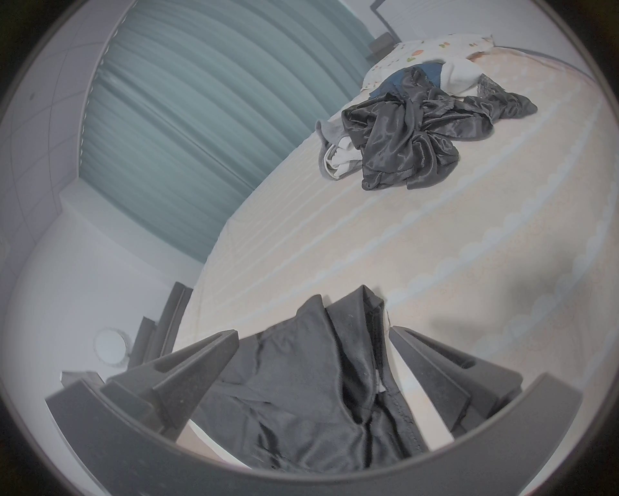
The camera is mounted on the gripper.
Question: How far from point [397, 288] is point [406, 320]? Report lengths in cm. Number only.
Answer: 3.6

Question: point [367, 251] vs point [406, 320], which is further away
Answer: point [367, 251]

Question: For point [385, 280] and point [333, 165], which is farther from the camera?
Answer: point [333, 165]

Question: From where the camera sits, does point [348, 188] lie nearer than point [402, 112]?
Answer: Nope.

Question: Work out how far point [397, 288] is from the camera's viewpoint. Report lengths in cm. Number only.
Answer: 16.4

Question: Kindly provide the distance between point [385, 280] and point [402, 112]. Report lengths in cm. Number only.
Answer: 23.2

